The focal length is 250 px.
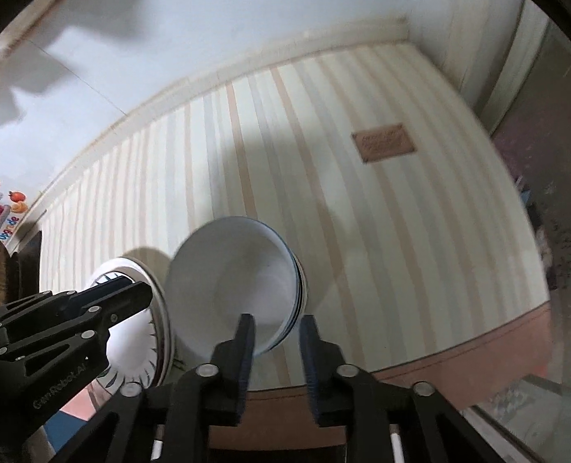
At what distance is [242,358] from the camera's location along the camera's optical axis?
0.084m

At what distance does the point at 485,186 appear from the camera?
0.802ft

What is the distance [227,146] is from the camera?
1.135 feet

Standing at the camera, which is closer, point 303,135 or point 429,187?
point 429,187

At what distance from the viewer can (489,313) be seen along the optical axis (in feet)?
0.679

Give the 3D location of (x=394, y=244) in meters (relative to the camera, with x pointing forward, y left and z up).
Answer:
(0.257, -0.119, -0.012)

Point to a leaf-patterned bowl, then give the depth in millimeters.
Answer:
(134, 348), 260 millimeters

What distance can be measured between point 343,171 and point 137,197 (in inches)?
12.77

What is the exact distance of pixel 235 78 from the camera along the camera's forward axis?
382mm

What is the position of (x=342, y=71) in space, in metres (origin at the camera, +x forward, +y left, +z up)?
(0.341, -0.092, 0.260)

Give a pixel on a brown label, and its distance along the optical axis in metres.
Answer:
(383, 142), 0.292 metres

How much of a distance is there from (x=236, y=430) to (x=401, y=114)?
46.5 cm

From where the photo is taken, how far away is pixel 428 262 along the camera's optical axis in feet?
0.797

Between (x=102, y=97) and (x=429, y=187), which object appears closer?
(x=429, y=187)

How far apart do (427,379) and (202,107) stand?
509mm

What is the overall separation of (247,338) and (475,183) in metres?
0.316

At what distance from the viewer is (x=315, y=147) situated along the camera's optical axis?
1.023ft

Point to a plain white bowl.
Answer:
(232, 291)

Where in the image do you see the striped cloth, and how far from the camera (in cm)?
(380,233), 26.4 cm

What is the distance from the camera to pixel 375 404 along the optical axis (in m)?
0.057

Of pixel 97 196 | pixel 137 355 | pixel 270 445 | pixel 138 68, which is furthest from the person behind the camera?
pixel 97 196
